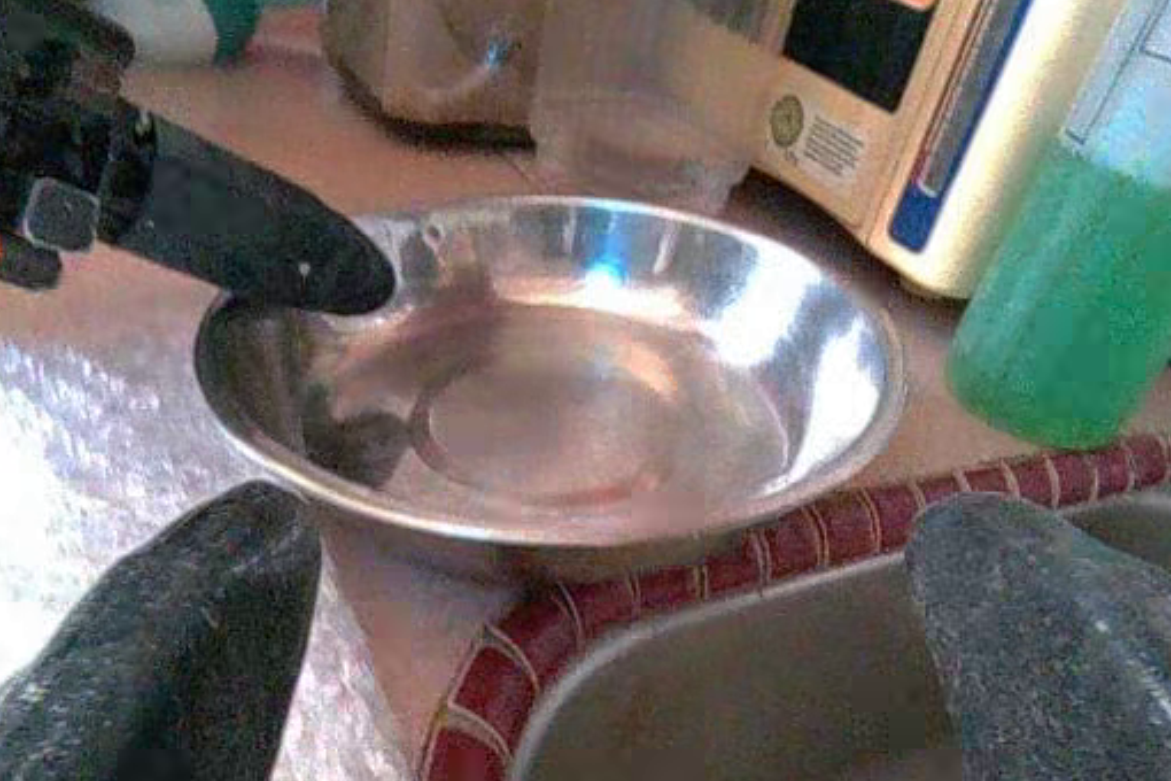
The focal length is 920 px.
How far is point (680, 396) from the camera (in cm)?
26.3
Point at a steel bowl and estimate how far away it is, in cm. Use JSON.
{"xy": [595, 387], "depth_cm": 26.5}
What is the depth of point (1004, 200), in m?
0.30
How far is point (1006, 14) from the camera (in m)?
0.28
